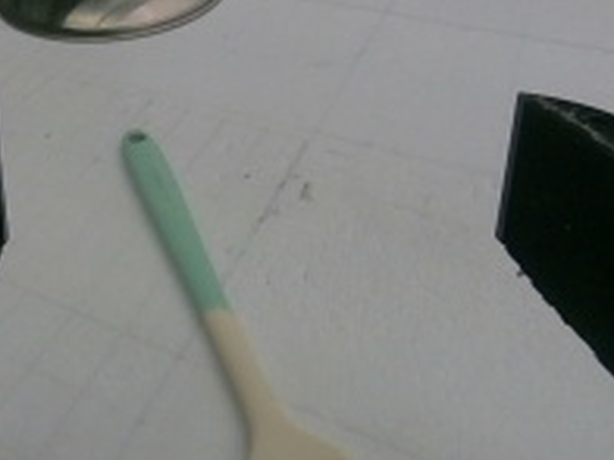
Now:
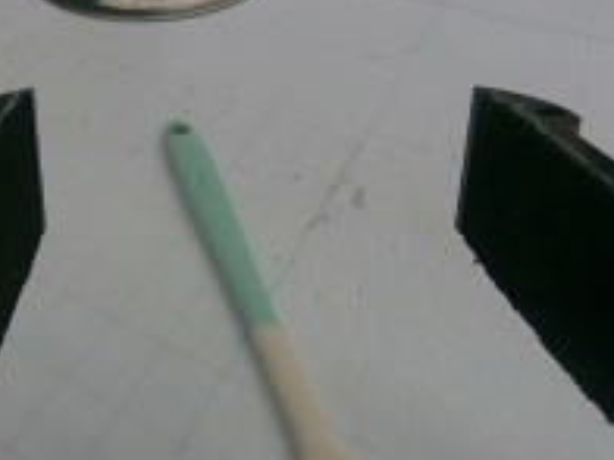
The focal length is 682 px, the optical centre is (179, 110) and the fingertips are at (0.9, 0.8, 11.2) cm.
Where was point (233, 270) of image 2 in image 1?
[188, 262]
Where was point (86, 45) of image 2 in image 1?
[49, 65]
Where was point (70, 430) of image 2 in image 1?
[36, 413]
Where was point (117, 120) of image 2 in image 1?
[79, 133]
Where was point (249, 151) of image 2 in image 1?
[203, 155]
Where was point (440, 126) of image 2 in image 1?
[384, 123]
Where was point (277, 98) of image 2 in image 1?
[230, 105]
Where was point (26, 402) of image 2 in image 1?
out of view
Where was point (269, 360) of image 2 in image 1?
[221, 340]
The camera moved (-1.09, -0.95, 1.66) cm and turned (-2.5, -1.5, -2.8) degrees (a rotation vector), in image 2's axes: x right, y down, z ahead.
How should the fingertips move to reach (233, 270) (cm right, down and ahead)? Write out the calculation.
Same point in image 1: (188, 262)
Lens distortion: small
Corrected for the turn = (188, 262) rotated by (2.5, 1.5, 2.8) degrees = (199, 232)
Parallax in y = 232 - 270 = -38 px
Pixels from centre = 232 - 110 = 122 px
Depth = (focal length * move down - pixels from centre * move ahead) / parallax = (682 * (-0.95) - 122 * 1.66) / (-38) = (-647.9 - 202.52) / (-38) = -850.42 / (-38) = 22.4 cm
Right of the camera = (x - centre x) * depth / focal length = (233 - 179) * 22.4 / 682 = 1.8 cm
Down from the camera = (y - centre y) * depth / focal length = (270 - 110) * 22.4 / 682 = 5.3 cm
From the fingertips = (right, down, depth) - fingertips = (1.8, 5.3, 22.4) - (0.9, 0.8, 11.2) = (0.9, 4.5, 11.2) cm
Would the fingertips close on that exact spot? no
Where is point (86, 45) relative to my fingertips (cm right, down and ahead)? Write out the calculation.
Same point in image 1: (49, 65)
Lens distortion: small
Corrected for the turn = (49, 65) rotated by (2.5, 1.5, 2.8) degrees = (70, 29)
Parallax in x = 70 - 86 = -16 px
Pixels from centre = 70 - 179 = -109 px
Depth = (focal length * move right - pixels from centre * move ahead) / parallax = (682 * (-1.09) - (-109) * 1.66) / (-16) = (-743.38 - (-180.94)) / (-16) = -562.44 / (-16) = 35.2 cm
Right of the camera = (x - centre x) * depth / focal length = (86 - 179) * 35.2 / 682 = -4.8 cm
Down from the camera = (y - centre y) * depth / focal length = (45 - 110) * 35.2 / 682 = -3.4 cm
From the fingertips = (right, down, depth) - fingertips = (-4.8, -3.4, 35.2) - (0.9, 0.8, 11.2) = (-5.7, -4.2, 24.0) cm
Would the fingertips close on that exact spot? no
